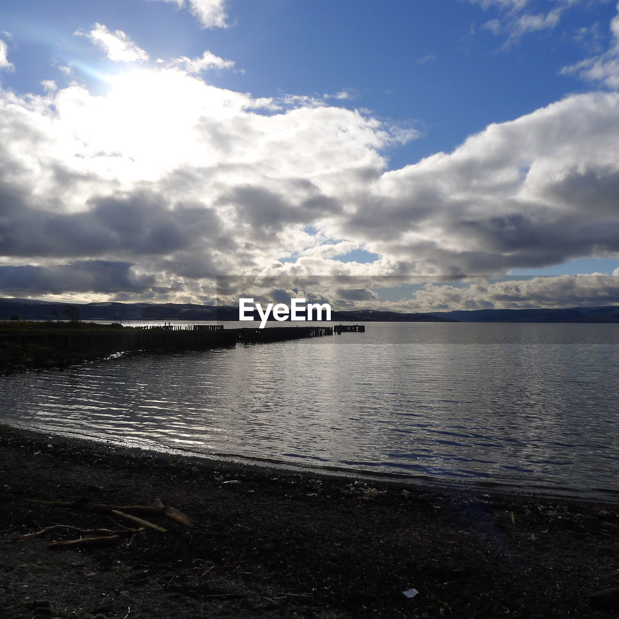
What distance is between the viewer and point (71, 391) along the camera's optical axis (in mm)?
28641

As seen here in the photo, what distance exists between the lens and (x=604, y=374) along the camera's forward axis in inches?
1639

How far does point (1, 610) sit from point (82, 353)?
5458cm

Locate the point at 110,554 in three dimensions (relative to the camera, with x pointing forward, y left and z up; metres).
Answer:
(7.06, 3.19, -3.92)

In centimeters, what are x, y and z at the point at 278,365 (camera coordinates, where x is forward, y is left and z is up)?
(5147, 358, -652)

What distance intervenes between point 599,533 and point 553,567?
2285mm

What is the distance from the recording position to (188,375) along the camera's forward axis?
129 feet

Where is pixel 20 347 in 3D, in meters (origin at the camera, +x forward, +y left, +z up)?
(46.25, 30.35, -4.03)

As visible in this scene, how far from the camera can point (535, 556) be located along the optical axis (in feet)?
24.6

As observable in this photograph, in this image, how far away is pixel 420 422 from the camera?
20.6 metres

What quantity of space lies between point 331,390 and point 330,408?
7.28 meters

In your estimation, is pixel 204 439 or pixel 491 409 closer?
pixel 204 439

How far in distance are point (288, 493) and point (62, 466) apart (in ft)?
21.2

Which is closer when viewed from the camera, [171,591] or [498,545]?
[171,591]

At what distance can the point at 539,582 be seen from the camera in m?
6.62

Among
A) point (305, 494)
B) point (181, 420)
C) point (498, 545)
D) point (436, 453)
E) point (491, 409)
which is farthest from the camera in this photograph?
point (491, 409)

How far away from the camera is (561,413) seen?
2303cm

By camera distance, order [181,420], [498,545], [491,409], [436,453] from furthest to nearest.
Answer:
[491,409], [181,420], [436,453], [498,545]

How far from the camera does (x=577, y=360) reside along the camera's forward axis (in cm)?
5750

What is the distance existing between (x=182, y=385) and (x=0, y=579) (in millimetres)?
27011

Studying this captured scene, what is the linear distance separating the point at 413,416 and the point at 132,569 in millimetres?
17456

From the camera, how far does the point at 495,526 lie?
29.2 feet

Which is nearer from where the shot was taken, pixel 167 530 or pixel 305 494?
pixel 167 530
